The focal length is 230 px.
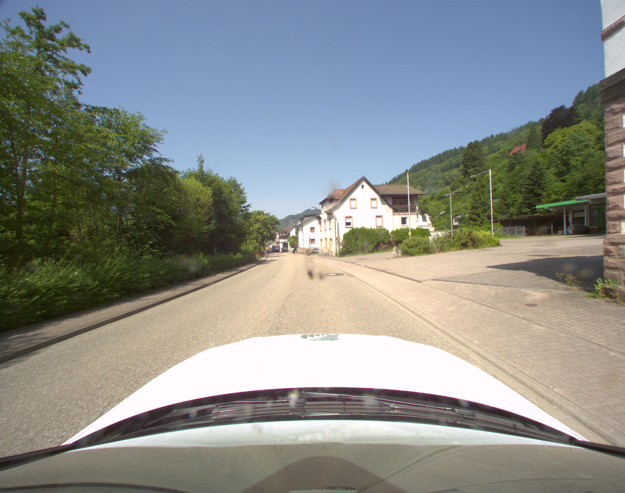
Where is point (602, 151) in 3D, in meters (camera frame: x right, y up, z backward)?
(5.28, 1.71, -4.32)

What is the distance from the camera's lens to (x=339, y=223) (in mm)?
35368

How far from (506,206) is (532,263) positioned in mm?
67354

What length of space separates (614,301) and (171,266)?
13.5m

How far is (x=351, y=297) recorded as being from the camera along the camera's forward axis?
274 inches

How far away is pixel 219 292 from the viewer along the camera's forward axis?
869 cm

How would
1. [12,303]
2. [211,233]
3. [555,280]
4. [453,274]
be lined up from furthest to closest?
1. [211,233]
2. [453,274]
3. [555,280]
4. [12,303]

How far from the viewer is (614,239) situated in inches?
165

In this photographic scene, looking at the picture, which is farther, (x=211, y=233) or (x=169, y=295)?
(x=211, y=233)

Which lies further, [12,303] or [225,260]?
[225,260]

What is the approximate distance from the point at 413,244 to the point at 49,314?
1978 cm

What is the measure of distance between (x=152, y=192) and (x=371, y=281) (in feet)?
38.8

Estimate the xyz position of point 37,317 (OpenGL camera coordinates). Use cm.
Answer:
(-656, -168, -549)

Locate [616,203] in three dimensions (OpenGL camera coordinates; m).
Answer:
(5.38, 0.74, -4.20)

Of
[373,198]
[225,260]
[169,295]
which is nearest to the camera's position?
[169,295]

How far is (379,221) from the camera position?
36.8 metres

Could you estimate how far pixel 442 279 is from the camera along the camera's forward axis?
8.17 m

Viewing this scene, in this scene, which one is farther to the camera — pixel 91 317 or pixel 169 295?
pixel 169 295

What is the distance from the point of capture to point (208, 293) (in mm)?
8797

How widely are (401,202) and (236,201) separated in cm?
2914

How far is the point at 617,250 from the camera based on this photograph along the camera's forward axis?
13.7 feet

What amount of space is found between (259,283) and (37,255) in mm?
7331

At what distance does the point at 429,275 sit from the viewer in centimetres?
944
